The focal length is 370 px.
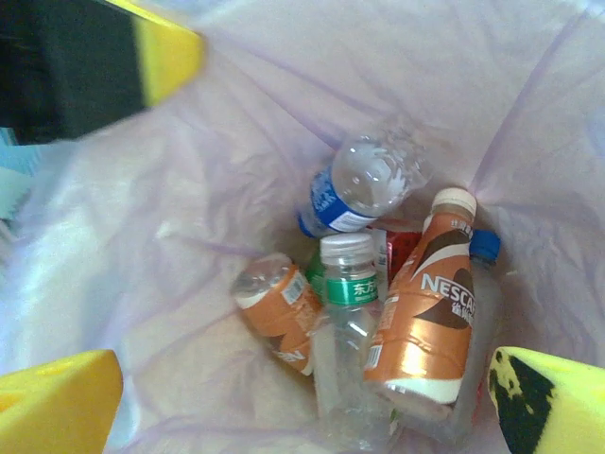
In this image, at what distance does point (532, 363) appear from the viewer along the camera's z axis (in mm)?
78

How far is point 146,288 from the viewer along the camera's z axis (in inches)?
8.63

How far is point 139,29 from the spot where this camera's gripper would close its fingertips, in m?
0.14

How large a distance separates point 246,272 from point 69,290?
15.8 centimetres

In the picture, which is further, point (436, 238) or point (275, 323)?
point (275, 323)

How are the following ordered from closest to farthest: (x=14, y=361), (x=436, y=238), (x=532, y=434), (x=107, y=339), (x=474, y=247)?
(x=532, y=434) → (x=14, y=361) → (x=107, y=339) → (x=436, y=238) → (x=474, y=247)

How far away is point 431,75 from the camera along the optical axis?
17.2 centimetres

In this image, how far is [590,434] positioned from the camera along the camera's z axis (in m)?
0.06

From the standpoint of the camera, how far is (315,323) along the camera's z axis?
301 millimetres

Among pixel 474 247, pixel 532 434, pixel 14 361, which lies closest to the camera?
pixel 532 434

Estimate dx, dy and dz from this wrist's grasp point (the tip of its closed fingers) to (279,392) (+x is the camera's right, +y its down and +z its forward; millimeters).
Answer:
(-17, 102, 215)

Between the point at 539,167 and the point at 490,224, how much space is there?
0.10m

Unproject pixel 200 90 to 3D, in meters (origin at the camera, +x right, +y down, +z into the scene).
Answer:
(-0.050, -0.072, 0.192)

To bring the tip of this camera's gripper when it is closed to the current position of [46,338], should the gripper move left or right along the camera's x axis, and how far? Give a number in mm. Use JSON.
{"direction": "left", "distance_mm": 115}

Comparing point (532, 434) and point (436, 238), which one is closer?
point (532, 434)

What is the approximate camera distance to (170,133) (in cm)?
20.1

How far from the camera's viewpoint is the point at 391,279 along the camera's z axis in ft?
0.97

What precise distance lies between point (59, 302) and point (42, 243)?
0.03 meters

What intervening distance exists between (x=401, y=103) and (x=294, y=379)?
24.9 cm

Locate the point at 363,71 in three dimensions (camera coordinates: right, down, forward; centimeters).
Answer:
(3.2, -7.7, 18.3)

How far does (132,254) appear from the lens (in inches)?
8.12

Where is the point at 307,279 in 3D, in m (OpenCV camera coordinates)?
(0.008, 0.045, 0.328)

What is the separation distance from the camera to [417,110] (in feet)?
0.65

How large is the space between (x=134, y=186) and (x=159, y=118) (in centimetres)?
3.8

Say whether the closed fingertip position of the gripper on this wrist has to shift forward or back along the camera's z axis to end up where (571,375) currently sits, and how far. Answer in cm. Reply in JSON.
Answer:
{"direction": "back", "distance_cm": 1.9}

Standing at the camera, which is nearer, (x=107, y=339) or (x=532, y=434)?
(x=532, y=434)
